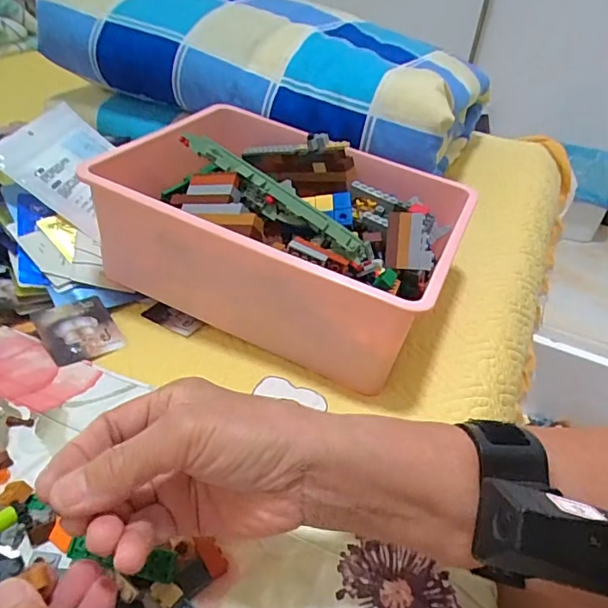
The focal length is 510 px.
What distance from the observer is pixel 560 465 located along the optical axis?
249 mm

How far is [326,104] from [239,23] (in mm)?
177

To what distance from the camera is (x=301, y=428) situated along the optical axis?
0.231 metres

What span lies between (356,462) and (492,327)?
0.326 m

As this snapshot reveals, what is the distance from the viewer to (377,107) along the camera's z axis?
21.31 inches

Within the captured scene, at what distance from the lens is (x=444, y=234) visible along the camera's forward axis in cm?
51.9

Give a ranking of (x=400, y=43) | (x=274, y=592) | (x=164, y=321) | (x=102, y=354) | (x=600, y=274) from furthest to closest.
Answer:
1. (x=600, y=274)
2. (x=400, y=43)
3. (x=164, y=321)
4. (x=102, y=354)
5. (x=274, y=592)

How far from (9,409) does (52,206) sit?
0.213m

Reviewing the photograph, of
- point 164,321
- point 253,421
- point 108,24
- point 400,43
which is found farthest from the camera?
point 400,43

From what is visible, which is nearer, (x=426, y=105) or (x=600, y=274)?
(x=426, y=105)

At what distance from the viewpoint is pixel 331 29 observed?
64.0cm

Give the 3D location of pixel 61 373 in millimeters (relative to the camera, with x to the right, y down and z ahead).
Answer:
(-191, 55, 404)

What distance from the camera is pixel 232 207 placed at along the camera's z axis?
43.2 centimetres

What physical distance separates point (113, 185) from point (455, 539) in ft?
1.125

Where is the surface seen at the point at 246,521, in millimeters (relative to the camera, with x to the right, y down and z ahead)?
(-27, 101, 238)

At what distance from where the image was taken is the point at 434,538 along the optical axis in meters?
0.243

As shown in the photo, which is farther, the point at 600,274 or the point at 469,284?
the point at 600,274

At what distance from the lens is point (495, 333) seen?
0.503 metres

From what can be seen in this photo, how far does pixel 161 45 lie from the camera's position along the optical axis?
61.3 centimetres

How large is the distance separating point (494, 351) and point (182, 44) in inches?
19.33

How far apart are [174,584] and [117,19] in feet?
2.065

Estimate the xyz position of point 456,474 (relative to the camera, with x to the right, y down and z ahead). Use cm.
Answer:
(7.0, 7.9, 23.7)

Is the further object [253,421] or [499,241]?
[499,241]
